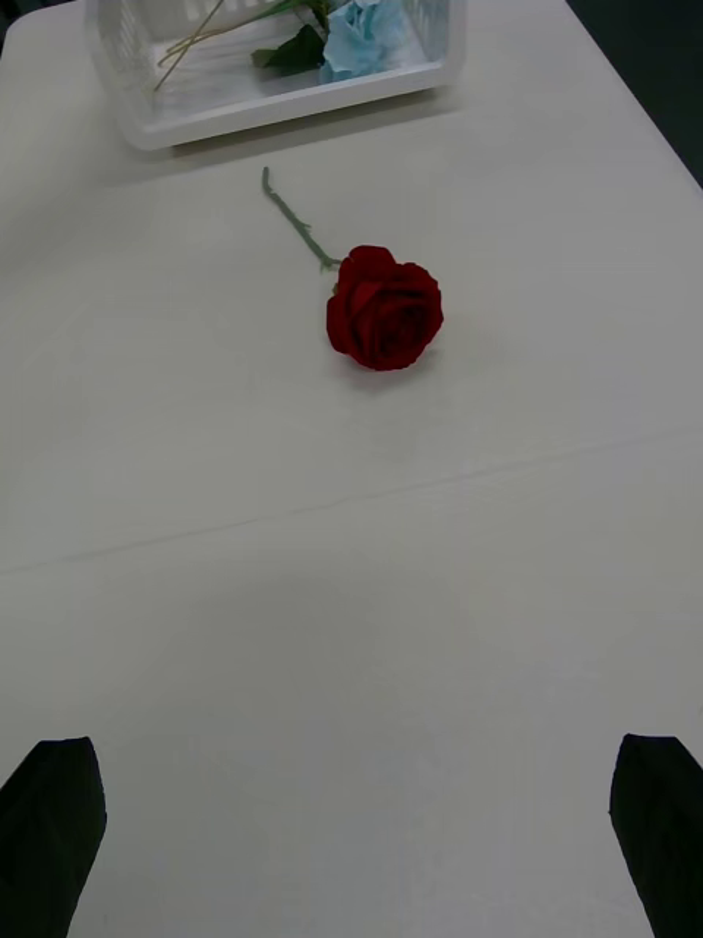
<question>Along the viewing direction, how far away is the blue flower at pixel x=358, y=37?
[A] 22.5cm
[B] 56.9cm
[C] 35.8cm</question>
<answer>B</answer>
<question>For a two-finger grasp, how wide is the red rose at pixel x=377, y=311?
[A] 8.3cm
[B] 15.8cm</question>
<answer>A</answer>
<question>How far from the camera would you say the red rose at pixel x=377, y=311 is?
[A] 41.7cm
[B] 79.0cm
[C] 149.7cm
[D] 283.8cm</question>
<answer>A</answer>
